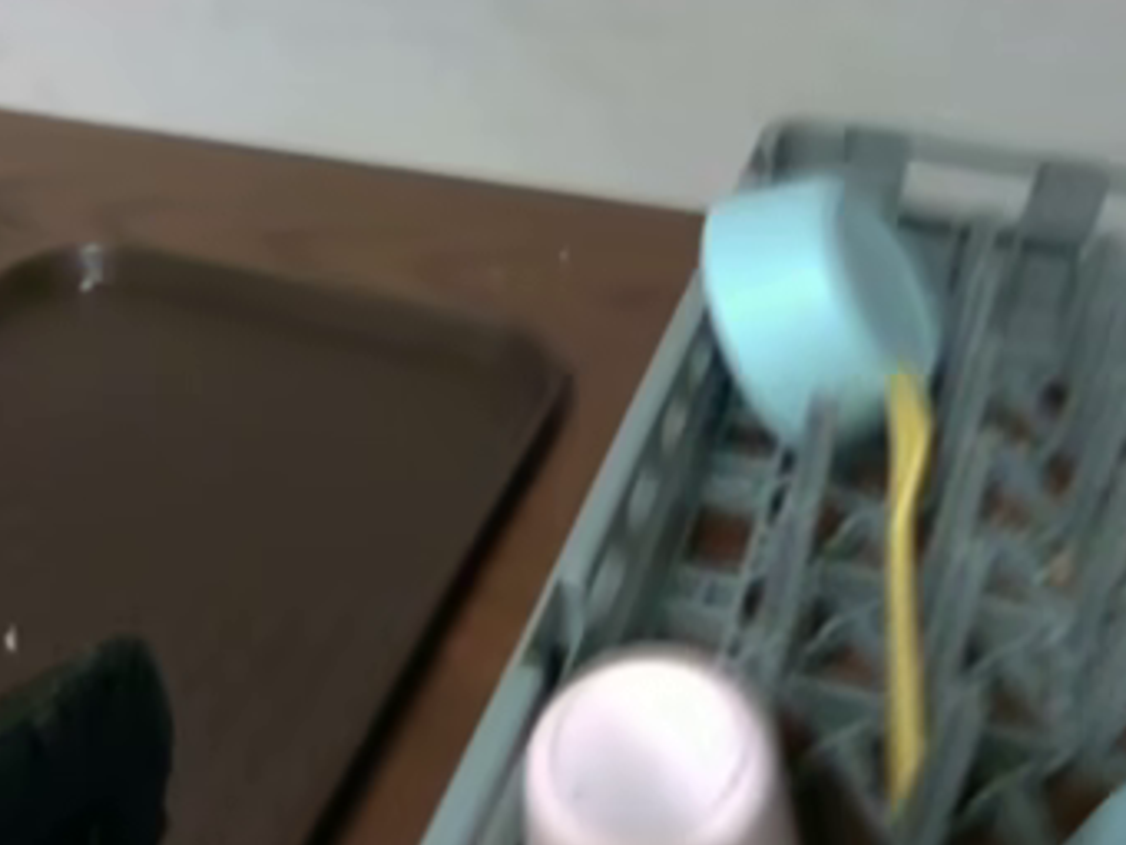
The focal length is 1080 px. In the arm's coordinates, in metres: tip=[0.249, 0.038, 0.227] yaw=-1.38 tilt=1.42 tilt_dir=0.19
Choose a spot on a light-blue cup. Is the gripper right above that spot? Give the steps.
Light-blue cup: at (822, 299)
Going straight down, the gripper lands: below the image
Error right in the image ≈ 0.056 m
Error up in the image ≈ 0.273 m
Image right, in the arm's axes = (cos(yaw), sin(yaw)) = (cos(-1.38), sin(-1.38)) = (0.190, -0.982)
Image up, in the arm's axes = (-sin(yaw), cos(yaw)) = (0.982, 0.190)
Move = error right * image right + error up * image up = 0.056 * (0.190, -0.982) + 0.273 * (0.982, 0.190) = (0.279, -0.003) m
Goal = tip + move = (0.249, 0.038) + (0.279, -0.003) = (0.528, 0.035) m
Distance to move = sqrt(0.279^2 + (-0.003)^2) = 0.279 m
Lined up (within 0.02 m)? 0.279 >= 0.02, so no
